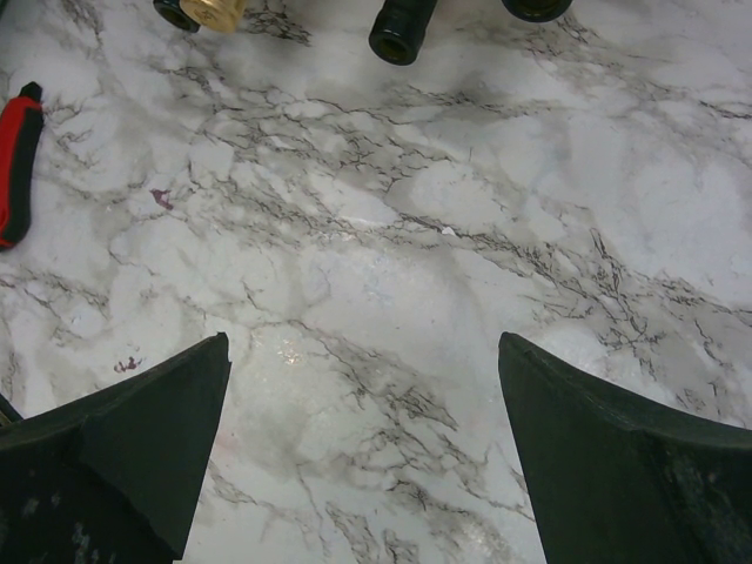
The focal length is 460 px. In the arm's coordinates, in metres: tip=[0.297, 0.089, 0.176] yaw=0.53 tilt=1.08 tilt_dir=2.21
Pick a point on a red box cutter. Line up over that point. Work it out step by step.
Red box cutter: pixel (21, 120)
Spot straight below the gripper: (421, 362)
Error right in the image ≈ -0.339 m
Error up in the image ≈ 0.210 m
Image right, in the arm's axes = (cos(yaw), sin(yaw)) = (cos(0.53), sin(0.53)) = (0.863, 0.506)
Image up, in the arm's axes = (-sin(yaw), cos(yaw)) = (-0.506, 0.863)
Move = error right * image right + error up * image up = -0.339 * (0.863, 0.506) + 0.210 * (-0.506, 0.863) = (-0.399, 0.010) m
New position = tip + move = (0.297, 0.089) + (-0.399, 0.010) = (-0.102, 0.099) m
Distance to move = sqrt((-0.399)^2 + 0.010^2) = 0.399 m
Lined up to begin with (within 0.02 m)? 0.399 >= 0.02, so no
